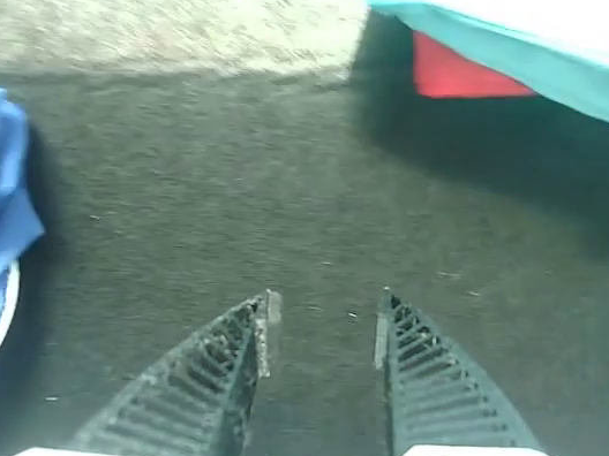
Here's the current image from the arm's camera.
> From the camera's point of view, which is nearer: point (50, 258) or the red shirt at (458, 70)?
the red shirt at (458, 70)
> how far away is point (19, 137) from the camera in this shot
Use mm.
186 mm
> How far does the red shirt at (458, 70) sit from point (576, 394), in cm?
14.2 cm
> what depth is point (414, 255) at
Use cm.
20.5 cm
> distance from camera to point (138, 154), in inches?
7.9 in
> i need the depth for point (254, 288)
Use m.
0.204 m
